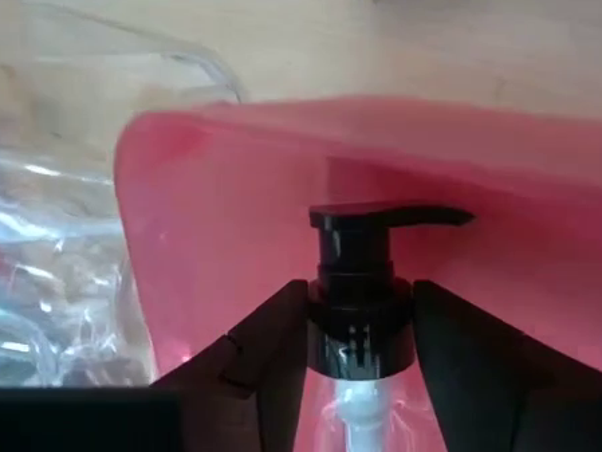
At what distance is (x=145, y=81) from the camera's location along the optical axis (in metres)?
0.170

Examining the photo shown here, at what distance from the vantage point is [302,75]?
12.9 centimetres

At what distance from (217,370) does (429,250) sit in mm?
78

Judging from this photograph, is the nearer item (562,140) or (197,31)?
(562,140)

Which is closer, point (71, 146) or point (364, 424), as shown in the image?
point (364, 424)

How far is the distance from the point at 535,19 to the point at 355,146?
5.1 cm

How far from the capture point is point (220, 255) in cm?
15.4

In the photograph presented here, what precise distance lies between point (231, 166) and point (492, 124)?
0.080 m

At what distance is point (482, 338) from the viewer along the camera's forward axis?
0.072 meters

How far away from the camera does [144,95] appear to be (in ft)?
0.569

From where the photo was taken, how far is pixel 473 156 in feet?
0.345

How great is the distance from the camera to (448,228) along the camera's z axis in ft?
0.385

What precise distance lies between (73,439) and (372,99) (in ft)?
0.339

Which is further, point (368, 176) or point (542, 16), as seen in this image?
point (368, 176)

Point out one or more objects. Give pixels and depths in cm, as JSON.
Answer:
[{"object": "black pump cap", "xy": [359, 226], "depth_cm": 9.5}]

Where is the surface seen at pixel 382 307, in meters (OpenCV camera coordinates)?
(0.018, 0.018, 0.093)

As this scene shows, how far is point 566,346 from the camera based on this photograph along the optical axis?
11.1 centimetres

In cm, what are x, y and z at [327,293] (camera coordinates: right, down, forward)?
(0.6, 1.5, 9.7)
